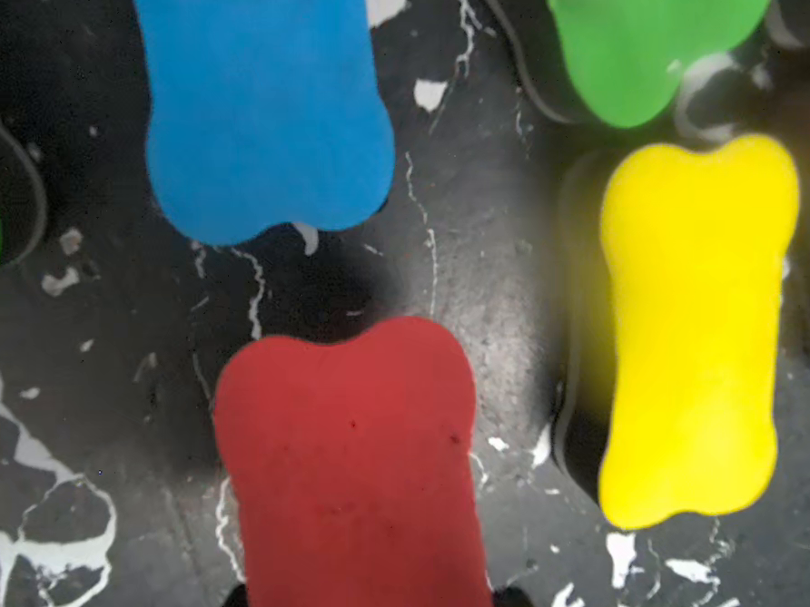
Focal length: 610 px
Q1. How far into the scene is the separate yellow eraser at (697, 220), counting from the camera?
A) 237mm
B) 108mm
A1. B)

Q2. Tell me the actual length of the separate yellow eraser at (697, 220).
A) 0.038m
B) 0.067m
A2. B)

